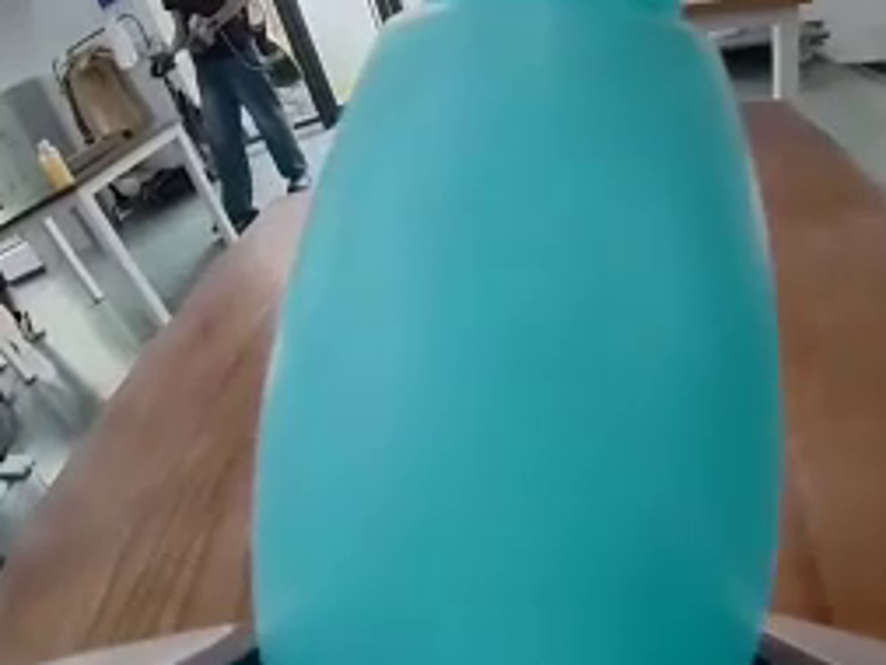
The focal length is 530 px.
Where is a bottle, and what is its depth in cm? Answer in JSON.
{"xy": [523, 421], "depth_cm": 4.7}
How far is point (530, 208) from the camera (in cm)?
4.7
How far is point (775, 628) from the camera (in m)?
0.068
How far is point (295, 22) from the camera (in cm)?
354.1
